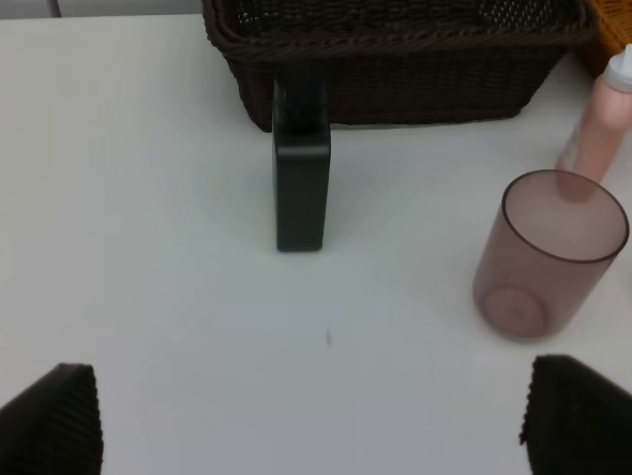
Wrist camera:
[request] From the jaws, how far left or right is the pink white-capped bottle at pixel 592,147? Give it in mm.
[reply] 208 mm to the right, approximately.
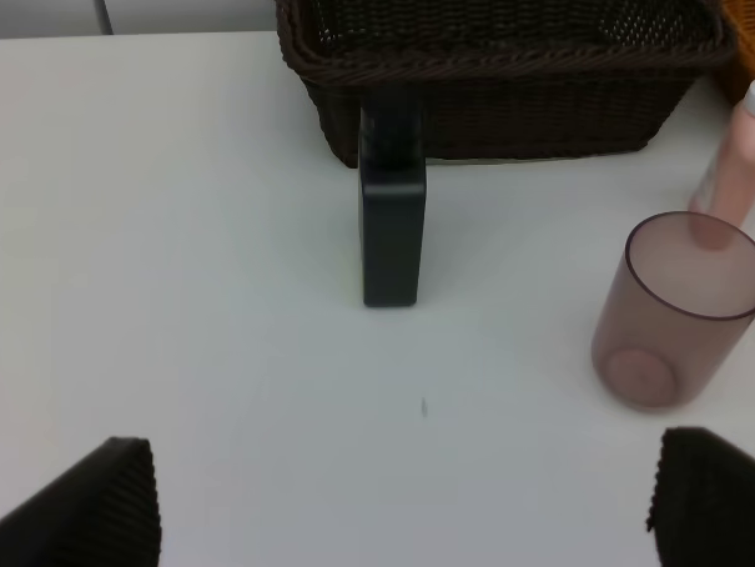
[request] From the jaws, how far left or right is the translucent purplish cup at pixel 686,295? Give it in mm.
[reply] 160 mm to the right, approximately.
